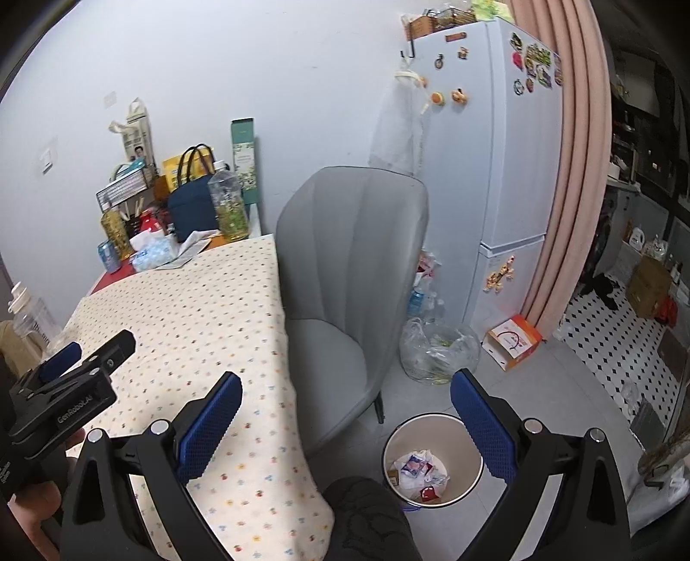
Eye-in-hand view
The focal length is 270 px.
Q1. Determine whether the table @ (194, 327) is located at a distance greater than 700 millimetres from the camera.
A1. no

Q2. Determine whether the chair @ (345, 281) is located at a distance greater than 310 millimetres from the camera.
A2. yes

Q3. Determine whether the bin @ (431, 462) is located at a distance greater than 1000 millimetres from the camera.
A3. no

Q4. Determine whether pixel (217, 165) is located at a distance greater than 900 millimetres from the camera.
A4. no

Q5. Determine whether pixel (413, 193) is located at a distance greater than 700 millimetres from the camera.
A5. no

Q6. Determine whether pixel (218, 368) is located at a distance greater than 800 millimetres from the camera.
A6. no

